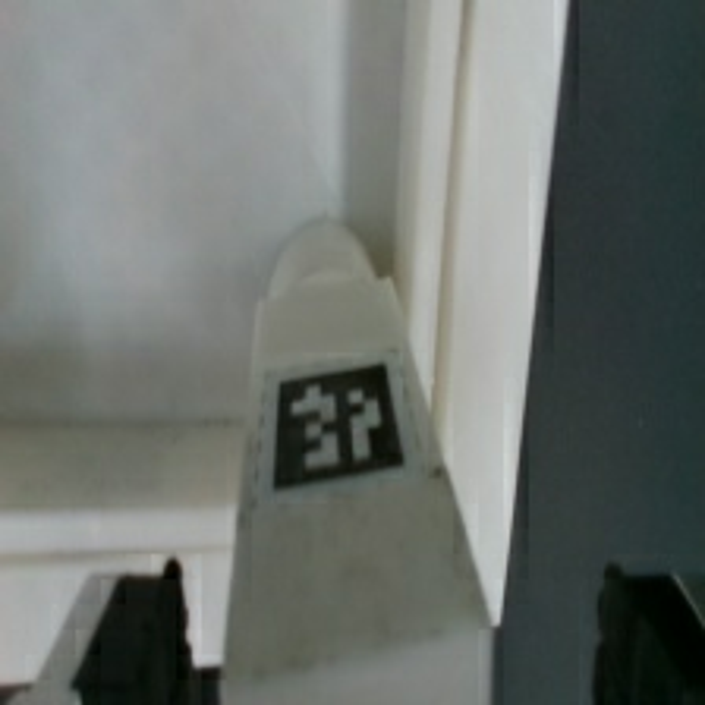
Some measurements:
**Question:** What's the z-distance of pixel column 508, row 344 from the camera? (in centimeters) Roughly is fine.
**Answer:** Its depth is about 12 cm.

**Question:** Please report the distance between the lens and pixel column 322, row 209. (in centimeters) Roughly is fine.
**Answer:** About 14 cm from the camera.

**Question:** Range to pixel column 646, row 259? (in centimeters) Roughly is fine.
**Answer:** Roughly 15 cm from the viewpoint.

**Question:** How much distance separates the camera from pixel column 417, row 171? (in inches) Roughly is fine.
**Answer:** 4 in.

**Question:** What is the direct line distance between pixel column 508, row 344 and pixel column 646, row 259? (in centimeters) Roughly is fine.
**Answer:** Straight line: 6 cm.

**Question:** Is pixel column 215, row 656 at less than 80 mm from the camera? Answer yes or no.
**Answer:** No

